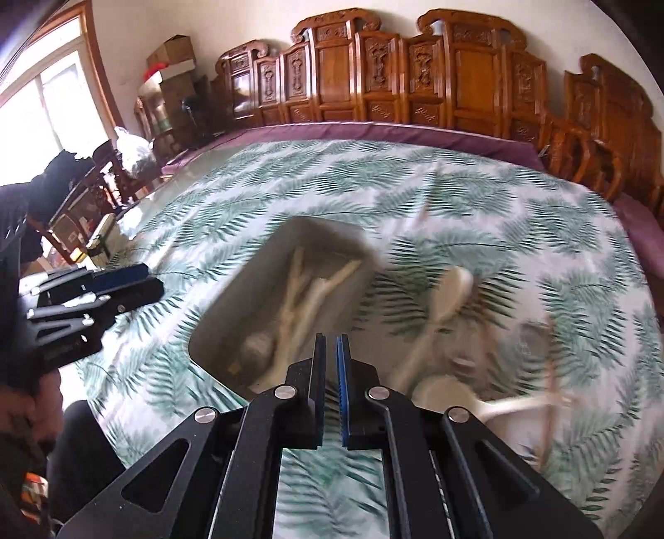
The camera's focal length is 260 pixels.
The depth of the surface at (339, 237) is 301 mm.
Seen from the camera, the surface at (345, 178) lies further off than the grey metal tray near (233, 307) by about 203 mm.
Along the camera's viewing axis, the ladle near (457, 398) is 177 mm out.
